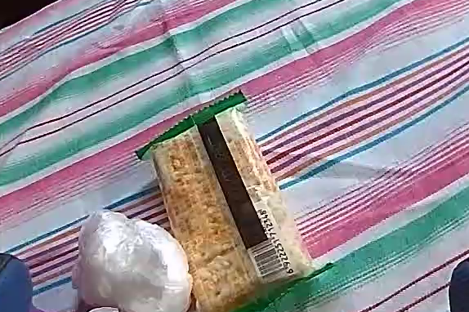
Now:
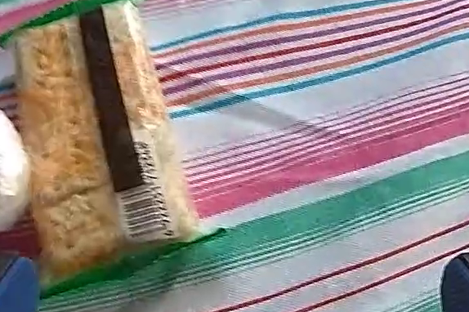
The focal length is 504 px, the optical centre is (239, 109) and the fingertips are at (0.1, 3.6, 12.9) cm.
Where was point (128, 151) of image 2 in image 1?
[252, 218]
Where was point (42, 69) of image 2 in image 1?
[177, 171]
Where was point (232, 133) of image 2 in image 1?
[330, 190]
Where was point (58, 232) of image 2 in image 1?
[207, 285]
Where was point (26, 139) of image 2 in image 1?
[174, 223]
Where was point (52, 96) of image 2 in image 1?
[189, 189]
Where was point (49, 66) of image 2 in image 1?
[182, 167]
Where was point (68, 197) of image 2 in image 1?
[212, 259]
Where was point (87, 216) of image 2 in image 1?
[228, 270]
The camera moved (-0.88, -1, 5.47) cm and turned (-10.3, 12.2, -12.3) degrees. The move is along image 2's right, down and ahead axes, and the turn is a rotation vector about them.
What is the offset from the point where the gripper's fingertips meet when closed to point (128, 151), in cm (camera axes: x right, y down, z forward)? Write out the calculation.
Same point in image 1: (252, 218)
Lens distortion: small
Corrected for the turn = (252, 218) rotated by (10.3, -12.2, 12.3) degrees = (131, 116)
Shift in y = 116 − 151 = -35 px
Pixels from centre = 116 − 109 = 7 px
Depth = (focal length × move down − pixels from centre × move ahead) / shift = (504 × (-1) − 7 × 5.47) / (-35) = (-504 − 38.29) / (-35) = -542.29 / (-35) = 15.5 cm
Right of the camera = (x − centre x) × depth / focal length = (128 − 239) × 15.5 / 504 = -3.4 cm
Down from the camera = (y − centre y) × depth / focal length = (151 − 109) × 15.5 / 504 = 1.3 cm
Offset = (right, down, depth) − fingertips = (-3.4, 1.3, 15.5) − (0.1, 3.6, 12.9) = (-3.5, -2.3, 2.6) cm
Would the fingertips close on that exact spot? no
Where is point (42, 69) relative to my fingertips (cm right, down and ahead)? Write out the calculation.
Same point in image 1: (177, 171)
Lens distortion: too large to triangulate
Depth ≈ 16.7 cm
Right of the camera ≈ -6.9 cm
Down from the camera ≈ -1.4 cm
Offset = (right, down, depth) − fingertips = (-6.9, -1.4, 16.7) − (0.1, 3.6, 12.9) = (-7.0, -5.0, 3.8) cm
Would the fingertips close on that exact spot? no
